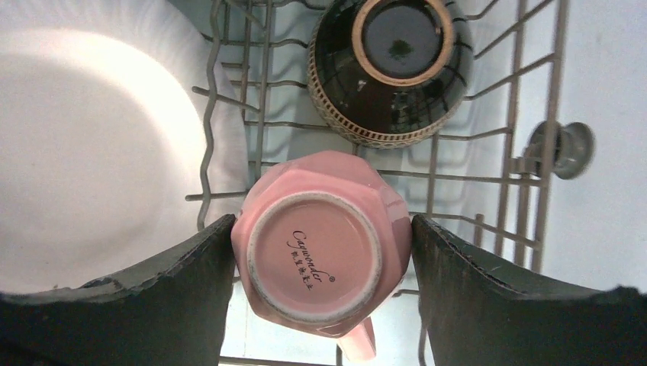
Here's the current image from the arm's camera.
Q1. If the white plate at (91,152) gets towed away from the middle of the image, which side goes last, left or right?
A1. Right.

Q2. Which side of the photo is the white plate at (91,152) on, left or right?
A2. Left.

